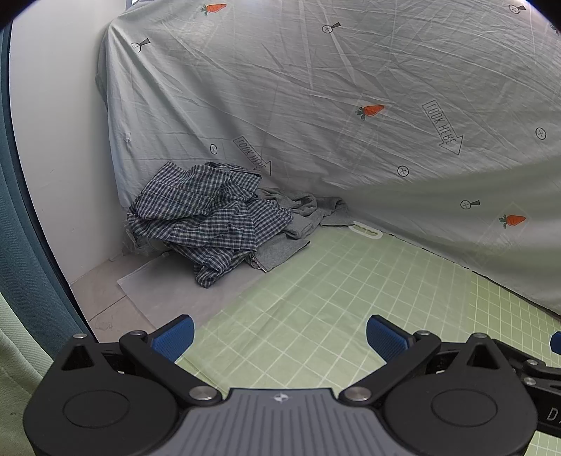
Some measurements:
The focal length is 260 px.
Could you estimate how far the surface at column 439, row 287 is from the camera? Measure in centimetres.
~50.6 centimetres
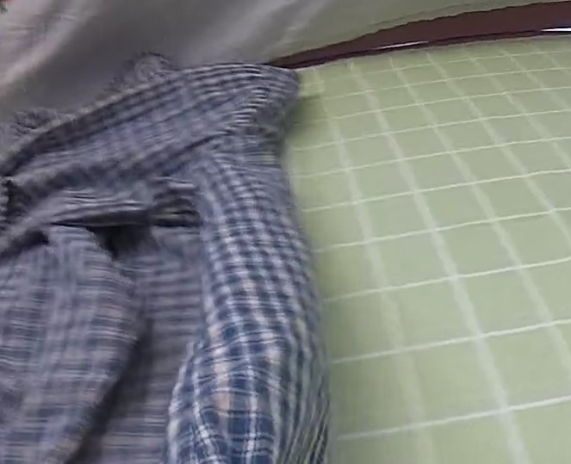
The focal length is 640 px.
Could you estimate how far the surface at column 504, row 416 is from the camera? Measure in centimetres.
~25.3 centimetres
